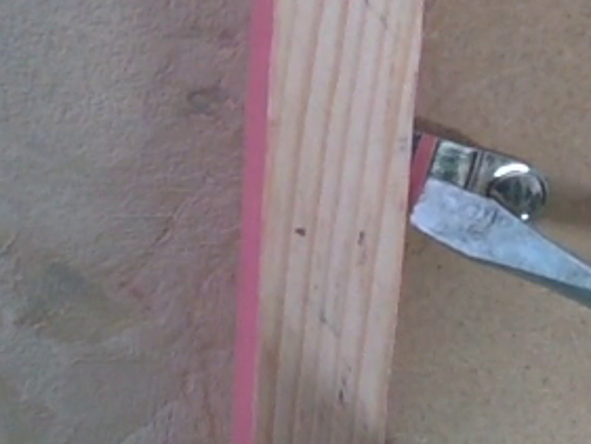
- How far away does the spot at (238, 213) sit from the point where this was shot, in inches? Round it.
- Close to 4 inches.
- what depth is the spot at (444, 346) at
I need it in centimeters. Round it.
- Estimated at 9 centimeters.
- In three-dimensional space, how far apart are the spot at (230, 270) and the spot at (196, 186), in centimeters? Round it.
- The distance is about 1 centimeter.
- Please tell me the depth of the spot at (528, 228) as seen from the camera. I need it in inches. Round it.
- About 3 inches from the camera.
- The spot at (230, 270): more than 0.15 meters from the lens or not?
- no
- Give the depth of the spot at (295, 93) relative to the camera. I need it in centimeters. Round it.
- Maybe 8 centimeters.
